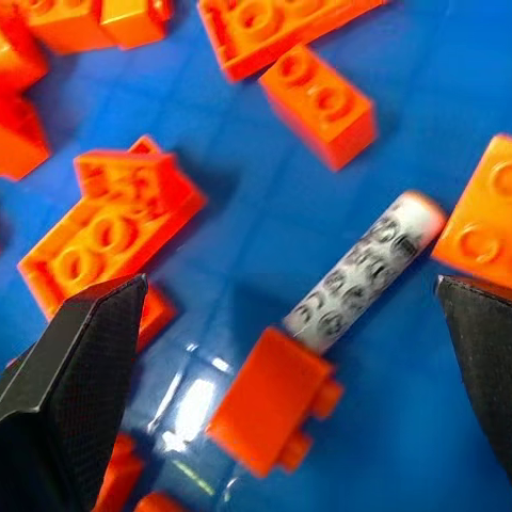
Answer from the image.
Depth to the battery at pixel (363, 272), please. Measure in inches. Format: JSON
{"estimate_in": 4.2}
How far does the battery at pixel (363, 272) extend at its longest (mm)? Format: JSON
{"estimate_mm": 50}
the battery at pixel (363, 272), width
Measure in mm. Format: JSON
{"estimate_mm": 14}
